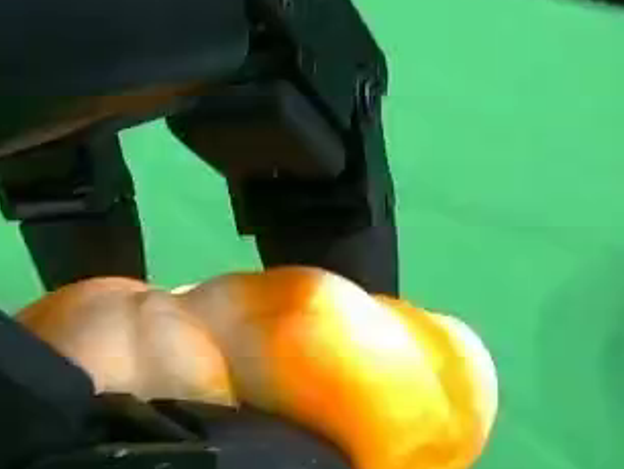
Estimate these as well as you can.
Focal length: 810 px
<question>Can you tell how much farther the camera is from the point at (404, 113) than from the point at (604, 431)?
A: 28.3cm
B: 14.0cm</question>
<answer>B</answer>
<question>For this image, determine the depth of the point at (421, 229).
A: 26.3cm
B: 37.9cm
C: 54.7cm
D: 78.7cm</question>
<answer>A</answer>
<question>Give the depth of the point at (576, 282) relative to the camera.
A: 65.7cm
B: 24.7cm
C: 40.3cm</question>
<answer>B</answer>
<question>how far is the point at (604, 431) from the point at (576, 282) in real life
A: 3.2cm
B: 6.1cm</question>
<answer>B</answer>
